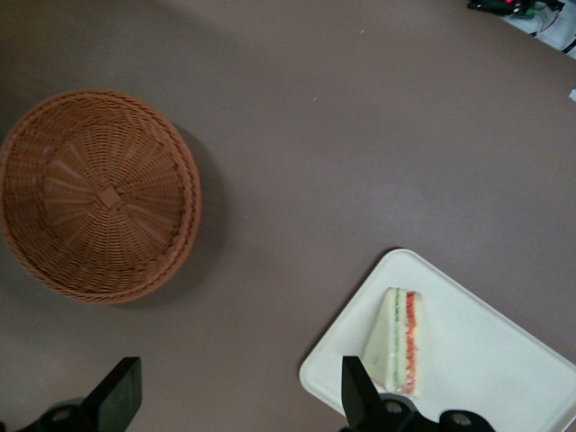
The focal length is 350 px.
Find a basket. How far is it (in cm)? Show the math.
Location: (95, 194)
Opposite edges: (100, 90), (100, 303)
Size in the image = 303 − 90 = 213 px
Physical size ≈ 28.9 cm
Distance = focal length × physical size / size in the image = 350 × 28.9 / 213 = 47.5 cm
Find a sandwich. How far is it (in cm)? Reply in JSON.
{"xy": [400, 342], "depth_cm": 46.1}
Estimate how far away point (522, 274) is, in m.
0.50
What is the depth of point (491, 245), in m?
0.50
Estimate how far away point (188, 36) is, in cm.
49.6
